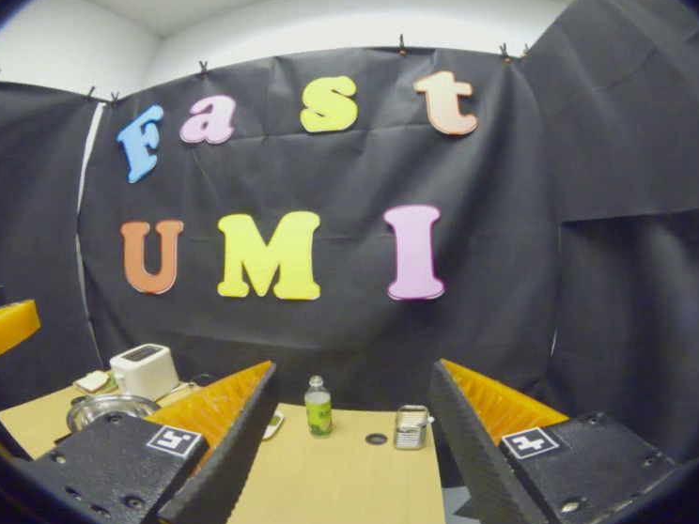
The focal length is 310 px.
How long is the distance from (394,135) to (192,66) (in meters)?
1.064

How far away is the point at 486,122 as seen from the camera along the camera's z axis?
823mm

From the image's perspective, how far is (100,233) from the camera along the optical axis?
3.196ft

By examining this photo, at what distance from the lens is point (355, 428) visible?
2.257 feet

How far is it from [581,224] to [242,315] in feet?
3.579

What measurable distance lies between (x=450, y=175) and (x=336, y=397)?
0.888m

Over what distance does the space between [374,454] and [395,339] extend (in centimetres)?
40.6

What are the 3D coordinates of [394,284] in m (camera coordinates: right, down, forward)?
(0.132, 0.075, 0.877)

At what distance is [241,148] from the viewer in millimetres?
940

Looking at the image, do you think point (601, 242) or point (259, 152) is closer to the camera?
point (601, 242)

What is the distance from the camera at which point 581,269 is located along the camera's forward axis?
2.175 feet

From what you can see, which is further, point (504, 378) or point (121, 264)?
point (121, 264)

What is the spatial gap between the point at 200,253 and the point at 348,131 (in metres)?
0.683

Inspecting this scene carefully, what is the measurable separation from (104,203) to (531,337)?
1.746m

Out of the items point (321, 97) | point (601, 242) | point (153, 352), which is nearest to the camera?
point (601, 242)

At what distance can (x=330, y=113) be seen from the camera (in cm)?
91.9

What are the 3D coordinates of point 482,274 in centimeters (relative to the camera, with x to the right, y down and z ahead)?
(39.8, 4.6, 84.0)

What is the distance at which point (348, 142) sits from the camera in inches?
35.68

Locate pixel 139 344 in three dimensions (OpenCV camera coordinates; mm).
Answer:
(-849, 385, 960)

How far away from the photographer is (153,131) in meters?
0.960

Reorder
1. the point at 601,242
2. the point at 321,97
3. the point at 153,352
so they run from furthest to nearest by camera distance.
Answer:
the point at 321,97
the point at 153,352
the point at 601,242

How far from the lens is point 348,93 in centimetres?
90.7

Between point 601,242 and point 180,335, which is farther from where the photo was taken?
point 180,335
